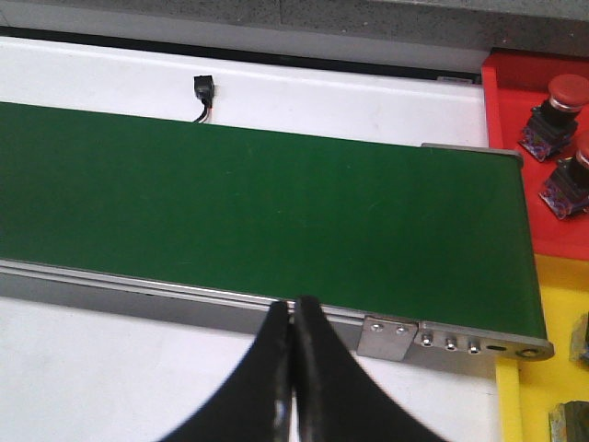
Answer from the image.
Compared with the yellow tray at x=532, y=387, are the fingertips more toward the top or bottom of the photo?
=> Top
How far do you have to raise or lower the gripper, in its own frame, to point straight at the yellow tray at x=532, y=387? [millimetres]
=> Down 156 millimetres
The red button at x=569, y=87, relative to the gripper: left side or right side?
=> Right
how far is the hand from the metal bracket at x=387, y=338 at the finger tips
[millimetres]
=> Roughly 198 millimetres
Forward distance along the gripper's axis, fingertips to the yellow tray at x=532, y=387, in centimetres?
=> Roughly 15.8 centimetres
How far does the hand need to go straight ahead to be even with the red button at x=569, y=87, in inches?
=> Roughly 11.8 inches
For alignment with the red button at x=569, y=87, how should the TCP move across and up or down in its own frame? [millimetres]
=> Right 228 millimetres and up 32 millimetres
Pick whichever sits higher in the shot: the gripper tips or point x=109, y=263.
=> Point x=109, y=263
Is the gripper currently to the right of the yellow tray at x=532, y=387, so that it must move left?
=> No
